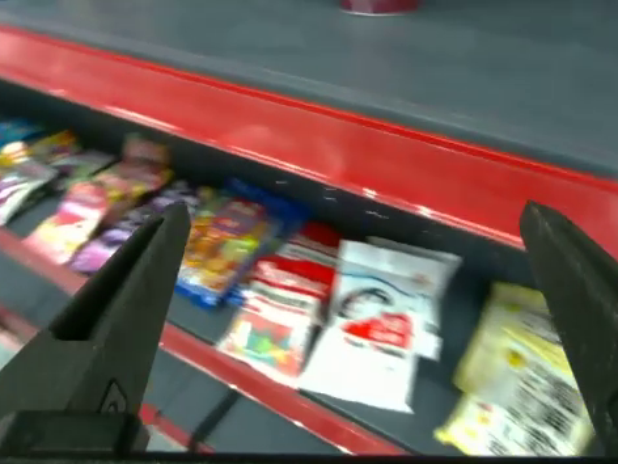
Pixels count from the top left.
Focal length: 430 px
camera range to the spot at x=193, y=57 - 27 centimetres
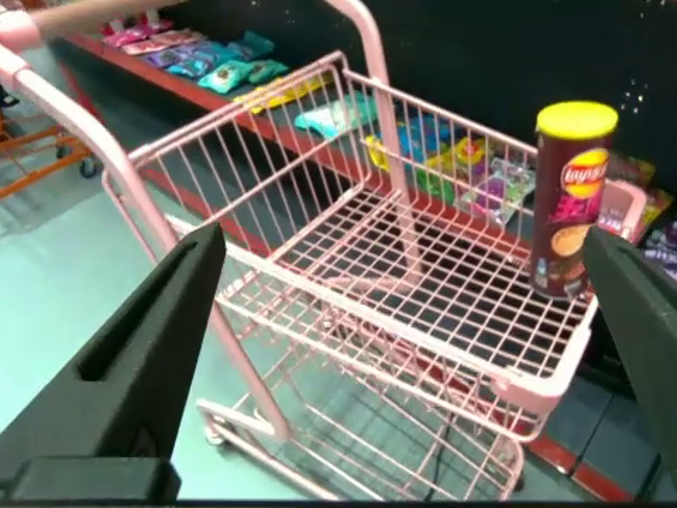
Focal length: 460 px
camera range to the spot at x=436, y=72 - 99 centimetres
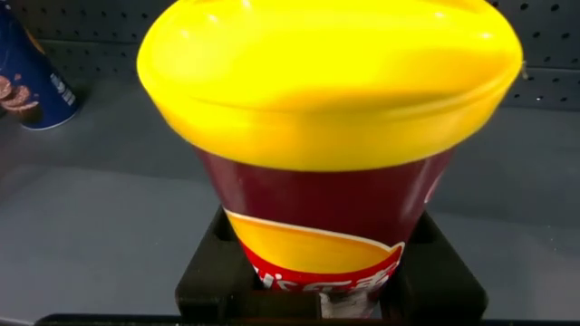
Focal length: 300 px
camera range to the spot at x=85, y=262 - 23 centimetres
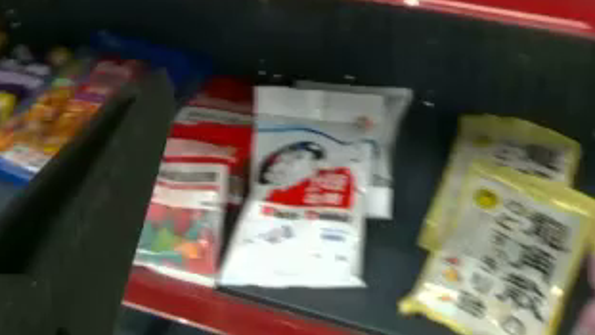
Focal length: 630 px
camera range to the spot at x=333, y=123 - 67 centimetres
